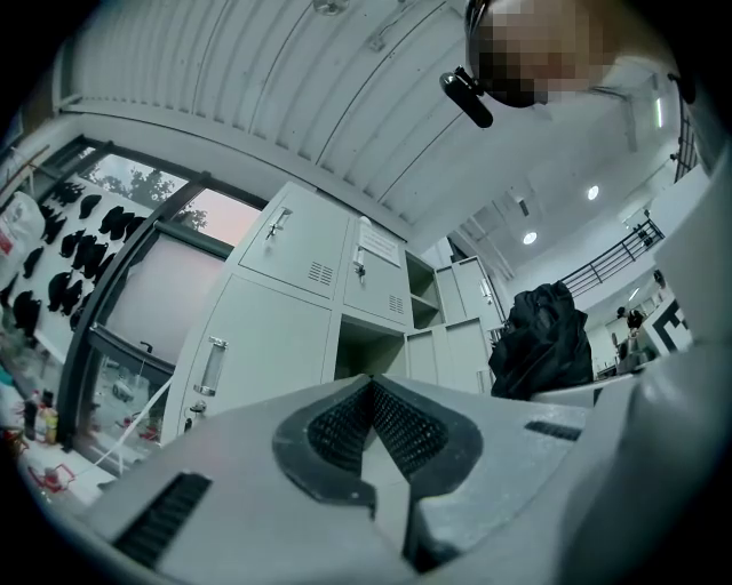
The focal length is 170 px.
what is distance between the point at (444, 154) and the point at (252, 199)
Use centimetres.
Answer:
186.6
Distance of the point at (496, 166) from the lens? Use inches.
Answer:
47.4
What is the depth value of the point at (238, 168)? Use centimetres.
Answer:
114.4
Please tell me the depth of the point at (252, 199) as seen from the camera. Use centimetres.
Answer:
136.6
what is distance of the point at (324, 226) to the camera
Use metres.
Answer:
0.599
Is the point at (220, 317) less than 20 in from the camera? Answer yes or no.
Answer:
Yes
